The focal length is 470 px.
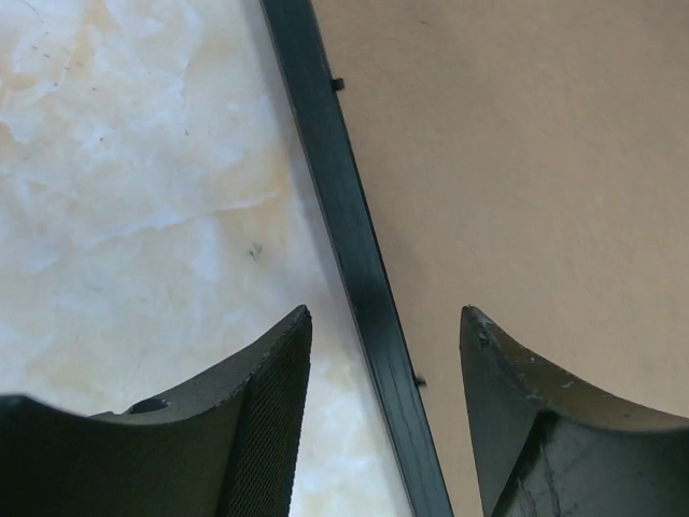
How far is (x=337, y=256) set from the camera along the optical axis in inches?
7.23

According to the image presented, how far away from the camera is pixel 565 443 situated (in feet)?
0.190

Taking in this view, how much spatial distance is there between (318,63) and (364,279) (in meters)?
0.082

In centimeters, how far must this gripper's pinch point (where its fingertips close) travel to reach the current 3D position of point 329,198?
5.5

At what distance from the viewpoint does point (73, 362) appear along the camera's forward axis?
0.593ft

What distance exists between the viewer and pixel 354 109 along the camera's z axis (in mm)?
180

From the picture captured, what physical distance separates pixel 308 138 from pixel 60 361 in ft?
0.403

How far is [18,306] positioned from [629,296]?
25.1cm

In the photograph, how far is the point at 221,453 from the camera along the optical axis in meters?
0.071

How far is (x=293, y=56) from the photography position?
0.170 meters

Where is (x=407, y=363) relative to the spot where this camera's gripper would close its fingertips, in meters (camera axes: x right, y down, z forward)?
(0.012, 0.024, 0.041)

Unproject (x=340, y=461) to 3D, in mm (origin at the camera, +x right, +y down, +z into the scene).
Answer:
(-1, 86, 198)

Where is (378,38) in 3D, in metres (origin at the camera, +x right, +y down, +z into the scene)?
(0.014, -0.086, 0.180)

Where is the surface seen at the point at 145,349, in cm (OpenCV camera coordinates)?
(-7.5, 3.5, 18.4)

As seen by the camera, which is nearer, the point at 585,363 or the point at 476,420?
the point at 476,420

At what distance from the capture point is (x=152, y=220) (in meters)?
0.179

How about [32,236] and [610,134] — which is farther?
[610,134]

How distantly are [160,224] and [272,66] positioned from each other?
73 millimetres

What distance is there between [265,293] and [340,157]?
2.38 inches

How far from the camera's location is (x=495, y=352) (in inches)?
3.96

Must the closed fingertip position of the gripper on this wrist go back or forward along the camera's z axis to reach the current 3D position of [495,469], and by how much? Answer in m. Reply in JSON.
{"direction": "back", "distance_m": 0.052}

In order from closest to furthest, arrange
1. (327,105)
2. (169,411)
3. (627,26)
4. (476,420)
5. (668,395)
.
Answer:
(169,411), (476,420), (327,105), (627,26), (668,395)

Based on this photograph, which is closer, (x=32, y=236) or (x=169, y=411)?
(x=169, y=411)

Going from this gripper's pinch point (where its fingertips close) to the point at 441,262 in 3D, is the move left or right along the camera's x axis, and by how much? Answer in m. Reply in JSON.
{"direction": "right", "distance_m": 0.027}

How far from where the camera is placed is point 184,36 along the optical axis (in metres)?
0.173

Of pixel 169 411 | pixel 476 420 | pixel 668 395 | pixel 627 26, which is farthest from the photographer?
pixel 668 395

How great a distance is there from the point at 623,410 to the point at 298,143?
0.477ft
